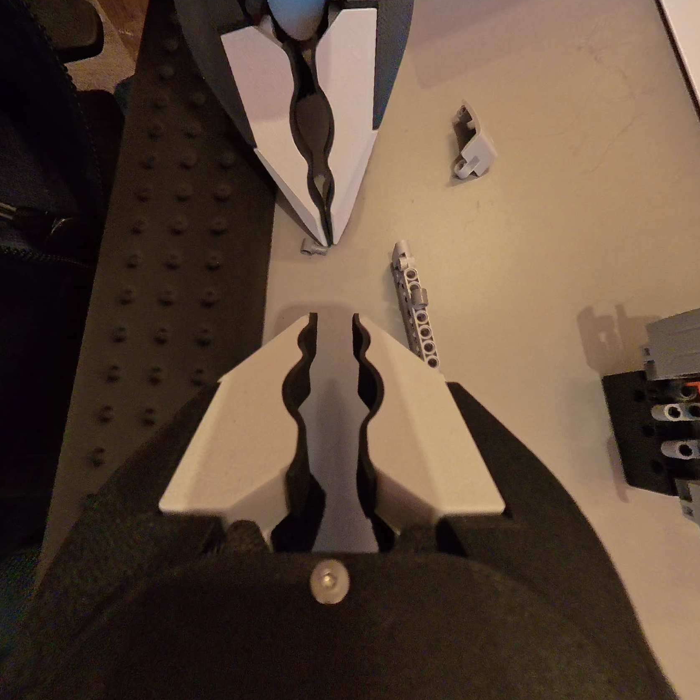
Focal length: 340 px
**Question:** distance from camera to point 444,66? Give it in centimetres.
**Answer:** 23.3 cm

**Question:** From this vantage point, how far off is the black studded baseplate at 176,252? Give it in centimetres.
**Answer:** 18.7 cm

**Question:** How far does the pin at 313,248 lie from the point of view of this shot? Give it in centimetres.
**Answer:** 20.4 cm

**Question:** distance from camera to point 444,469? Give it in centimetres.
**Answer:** 7.1 cm

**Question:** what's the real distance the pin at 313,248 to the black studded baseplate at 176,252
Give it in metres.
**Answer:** 0.079 m

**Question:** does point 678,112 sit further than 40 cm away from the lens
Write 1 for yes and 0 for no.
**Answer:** 0

